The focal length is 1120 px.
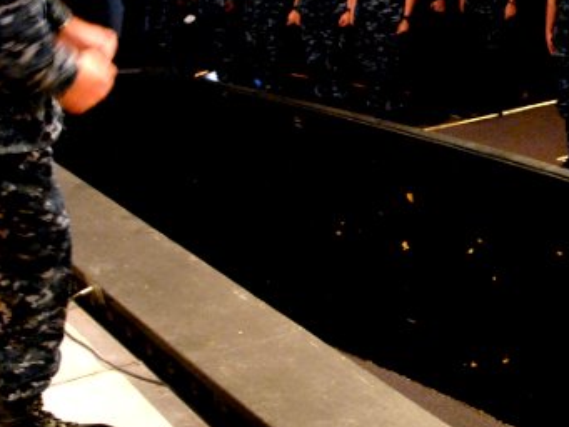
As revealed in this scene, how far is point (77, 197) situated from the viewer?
453cm

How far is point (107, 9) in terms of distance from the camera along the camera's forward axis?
11582mm

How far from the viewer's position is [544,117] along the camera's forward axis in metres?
8.89

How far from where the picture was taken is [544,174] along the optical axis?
13.3 feet

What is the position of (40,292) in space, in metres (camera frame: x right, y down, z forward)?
(-0.49, 0.16, 2.46)

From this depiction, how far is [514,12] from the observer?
8906mm

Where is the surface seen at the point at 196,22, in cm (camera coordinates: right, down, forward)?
(-79, -174, 1032)

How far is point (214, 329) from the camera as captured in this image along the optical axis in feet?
10.6

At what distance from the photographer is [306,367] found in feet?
9.78

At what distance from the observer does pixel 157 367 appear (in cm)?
329

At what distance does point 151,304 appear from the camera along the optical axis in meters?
3.42
